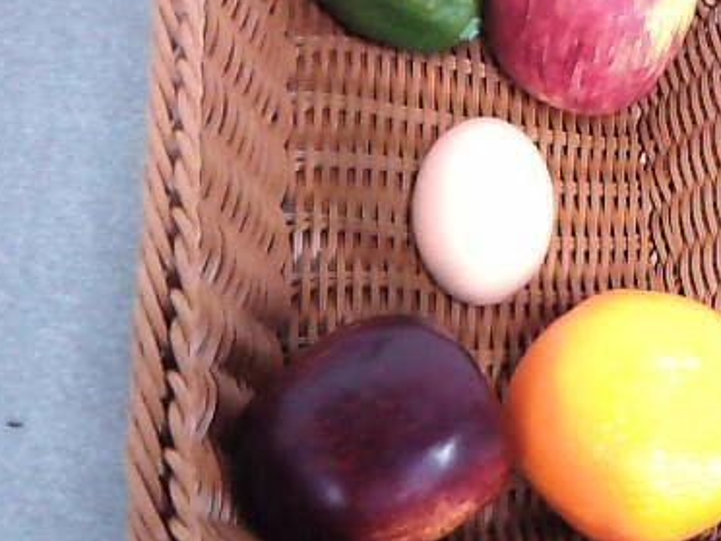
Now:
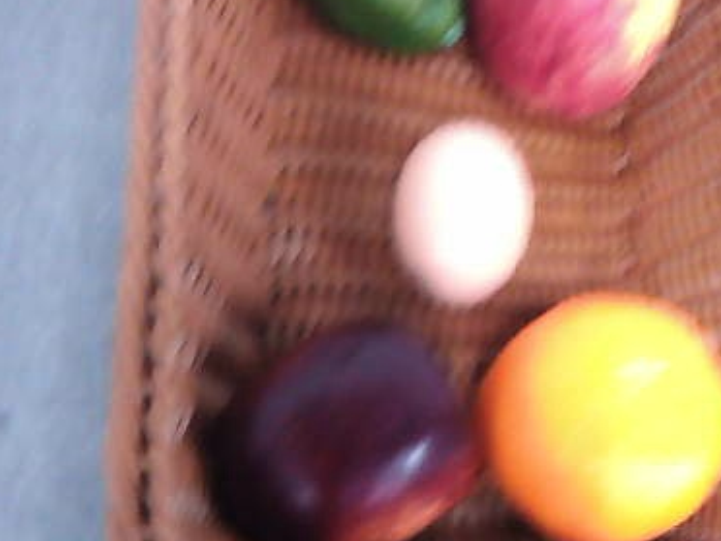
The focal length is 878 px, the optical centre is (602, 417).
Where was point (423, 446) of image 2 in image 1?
[453, 443]
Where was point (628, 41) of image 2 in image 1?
[648, 36]
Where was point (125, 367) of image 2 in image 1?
[143, 363]
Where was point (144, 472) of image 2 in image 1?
[166, 470]
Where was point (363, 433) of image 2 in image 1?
[392, 427]
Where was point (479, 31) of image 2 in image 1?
[496, 29]
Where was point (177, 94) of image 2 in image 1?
[194, 85]
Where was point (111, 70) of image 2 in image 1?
[126, 72]
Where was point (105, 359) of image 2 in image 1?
[123, 363]
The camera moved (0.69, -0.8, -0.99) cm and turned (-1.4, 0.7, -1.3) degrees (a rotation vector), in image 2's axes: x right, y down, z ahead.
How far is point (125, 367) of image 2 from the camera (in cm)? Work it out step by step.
Match in image 1: (143, 363)
Lens distortion: small
Corrected for the turn = (143, 363) rotated by (1.4, -0.7, 1.3) degrees = (130, 330)
Disparity in y = 330 - 367 = -37 px
Pixels from centre = 330 - 417 = -87 px
Depth = (focal length * move down - pixels from centre * move ahead) / disparity = (878 * (-0.8) - (-87) * (-0.99)) / (-37) = (-702.4 - 86.13) / (-37) = -788.53 / (-37) = 21.3 cm
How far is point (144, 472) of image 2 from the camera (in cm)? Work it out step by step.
Match in image 1: (166, 470)
Lens distortion: small
Corrected for the turn = (166, 470) rotated by (1.4, -0.7, 1.3) degrees = (152, 439)
Disparity in y = 439 - 472 = -33 px
Pixels from centre = 439 - 417 = 22 px
Depth = (focal length * move down - pixels from centre * move ahead) / disparity = (878 * (-0.8) - 22 * (-0.99)) / (-33) = (-702.4 - (-21.78)) / (-33) = -680.62 / (-33) = 20.6 cm
